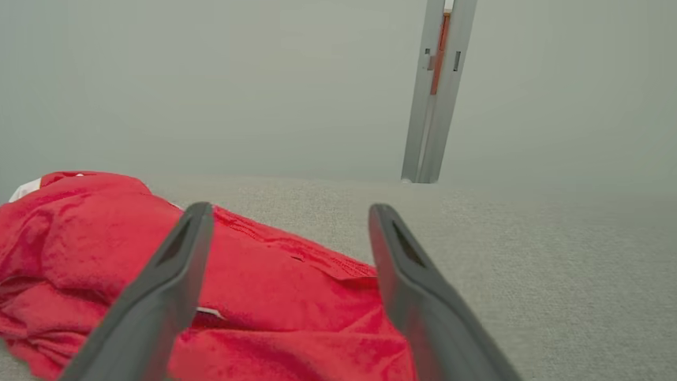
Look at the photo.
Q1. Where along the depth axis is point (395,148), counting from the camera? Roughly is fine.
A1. 826mm

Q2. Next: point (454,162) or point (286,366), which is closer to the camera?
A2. point (286,366)

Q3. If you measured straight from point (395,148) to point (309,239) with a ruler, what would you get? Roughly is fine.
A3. 495mm

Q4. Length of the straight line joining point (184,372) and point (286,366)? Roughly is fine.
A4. 59mm

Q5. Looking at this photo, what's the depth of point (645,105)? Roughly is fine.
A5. 808mm

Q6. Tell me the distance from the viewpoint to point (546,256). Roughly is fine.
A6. 379mm

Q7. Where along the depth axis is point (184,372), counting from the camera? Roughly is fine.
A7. 209mm

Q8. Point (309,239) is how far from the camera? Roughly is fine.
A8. 371mm

